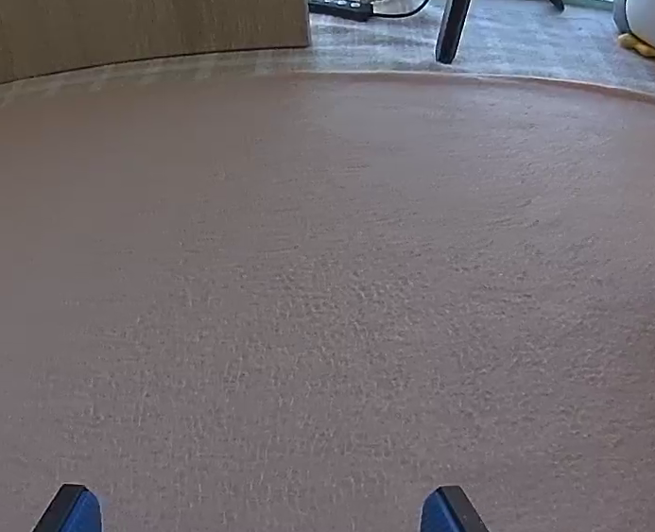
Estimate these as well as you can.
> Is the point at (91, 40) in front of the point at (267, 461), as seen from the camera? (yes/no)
No.
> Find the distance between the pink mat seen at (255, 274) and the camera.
12.0 inches.
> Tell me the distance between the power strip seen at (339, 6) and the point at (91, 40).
9.0 inches.
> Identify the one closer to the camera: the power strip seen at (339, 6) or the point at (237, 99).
The point at (237, 99).
